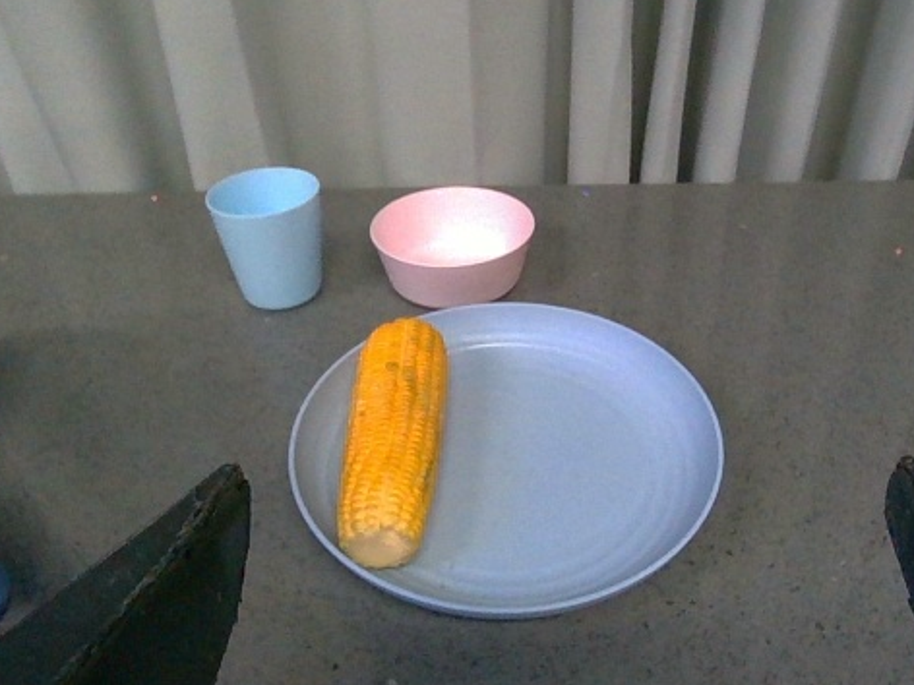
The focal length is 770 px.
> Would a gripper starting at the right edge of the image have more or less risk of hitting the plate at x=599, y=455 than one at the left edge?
More.
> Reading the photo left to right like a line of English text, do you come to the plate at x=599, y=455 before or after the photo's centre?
After.
